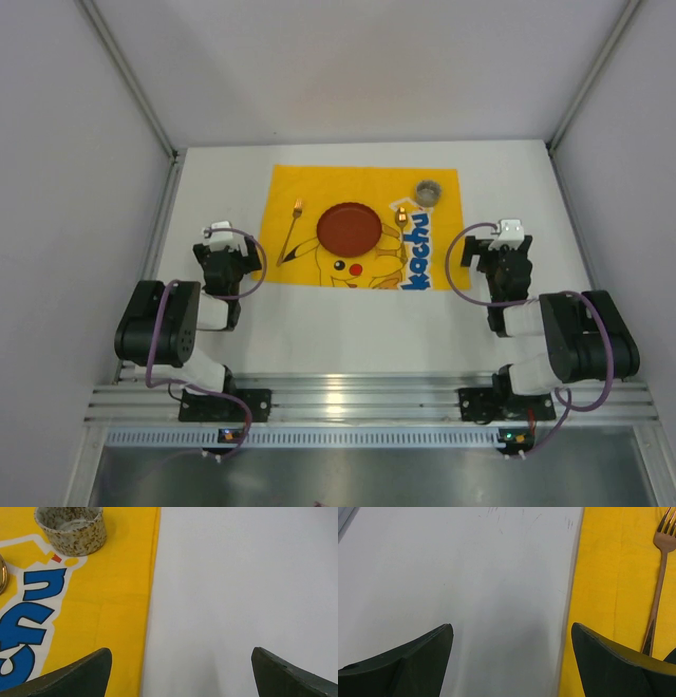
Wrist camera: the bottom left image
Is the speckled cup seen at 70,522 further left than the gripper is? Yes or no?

Yes

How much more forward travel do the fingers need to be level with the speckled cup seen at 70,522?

20.2 cm

